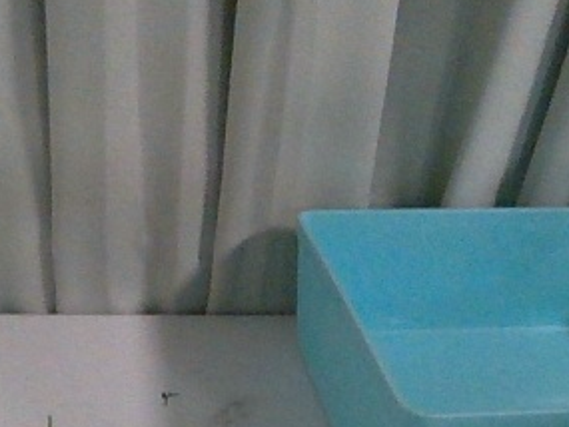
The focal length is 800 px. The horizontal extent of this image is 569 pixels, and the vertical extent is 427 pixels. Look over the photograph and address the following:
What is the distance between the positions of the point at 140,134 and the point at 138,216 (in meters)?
0.063

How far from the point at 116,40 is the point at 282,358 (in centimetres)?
24.9

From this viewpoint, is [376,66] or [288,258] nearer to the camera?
[376,66]

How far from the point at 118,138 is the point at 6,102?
78 millimetres

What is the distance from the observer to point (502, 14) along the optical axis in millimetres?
562

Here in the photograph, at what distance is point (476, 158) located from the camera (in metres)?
0.604

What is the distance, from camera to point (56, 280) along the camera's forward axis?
0.591m

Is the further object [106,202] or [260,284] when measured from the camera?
[260,284]

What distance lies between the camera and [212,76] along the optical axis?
0.540 m

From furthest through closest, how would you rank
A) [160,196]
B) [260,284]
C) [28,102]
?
[260,284]
[160,196]
[28,102]

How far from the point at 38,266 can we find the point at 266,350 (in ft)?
0.599

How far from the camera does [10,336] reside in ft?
1.878

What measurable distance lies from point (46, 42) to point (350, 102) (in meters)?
0.204

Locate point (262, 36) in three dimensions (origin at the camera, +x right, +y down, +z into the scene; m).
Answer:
(-0.016, -0.109, 0.519)

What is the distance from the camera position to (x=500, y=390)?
0.575m

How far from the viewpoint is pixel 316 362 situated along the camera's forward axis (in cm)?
54.3

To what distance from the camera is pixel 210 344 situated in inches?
23.22

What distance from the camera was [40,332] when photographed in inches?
22.94

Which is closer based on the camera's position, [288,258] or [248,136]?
[248,136]

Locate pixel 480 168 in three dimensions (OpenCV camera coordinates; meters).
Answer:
(0.137, -0.030, 0.610)

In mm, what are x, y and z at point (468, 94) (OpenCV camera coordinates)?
(123, -79, 588)

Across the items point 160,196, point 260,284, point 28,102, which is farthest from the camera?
point 260,284

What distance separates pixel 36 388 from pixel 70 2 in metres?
0.250
